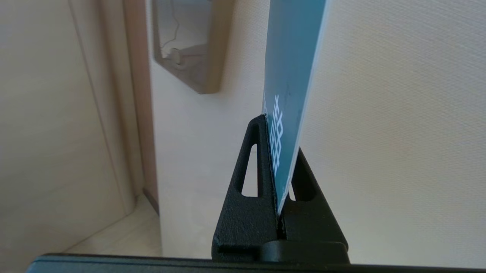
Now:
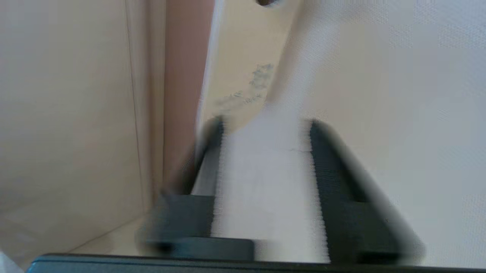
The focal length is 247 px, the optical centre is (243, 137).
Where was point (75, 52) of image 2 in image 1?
[11, 44]
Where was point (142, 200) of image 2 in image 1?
[122, 202]
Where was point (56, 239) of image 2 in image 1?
[26, 251]
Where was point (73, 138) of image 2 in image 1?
[28, 143]
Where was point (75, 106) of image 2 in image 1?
[24, 107]
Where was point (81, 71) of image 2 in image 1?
[24, 67]
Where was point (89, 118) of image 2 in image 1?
[44, 120]
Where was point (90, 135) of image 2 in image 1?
[49, 138]
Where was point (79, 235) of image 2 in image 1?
[54, 243]
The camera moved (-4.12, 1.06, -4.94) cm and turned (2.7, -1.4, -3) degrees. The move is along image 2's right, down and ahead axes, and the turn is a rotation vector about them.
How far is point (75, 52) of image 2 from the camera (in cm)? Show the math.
Same point in image 1: (11, 44)
Lens distortion: small
Corrected for the turn = (11, 44) rotated by (-2.7, 1.4, 3) degrees = (31, 48)
Disparity in x = 31 - 75 = -44 px
Pixels from centre = 31 - 243 = -212 px
Depth = (focal length * move right - pixels from centre * move ahead) / disparity = (247 * (-4.12) - (-212) * (-4.94)) / (-44) = (-1017.64 - 1047.28) / (-44) = -2064.92 / (-44) = 46.9 cm
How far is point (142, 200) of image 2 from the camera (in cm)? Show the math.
Same point in image 1: (122, 202)
Lens distortion: small
Corrected for the turn = (122, 202) rotated by (-2.7, 1.4, 3) degrees = (124, 207)
Disparity in x = 124 - 142 = -18 px
Pixels from centre = 124 - 243 = -119 px
Depth = (focal length * move right - pixels from centre * move ahead) / disparity = (247 * (-4.12) - (-119) * (-4.94)) / (-18) = (-1017.64 - 587.86) / (-18) = -1605.5 / (-18) = 89.2 cm
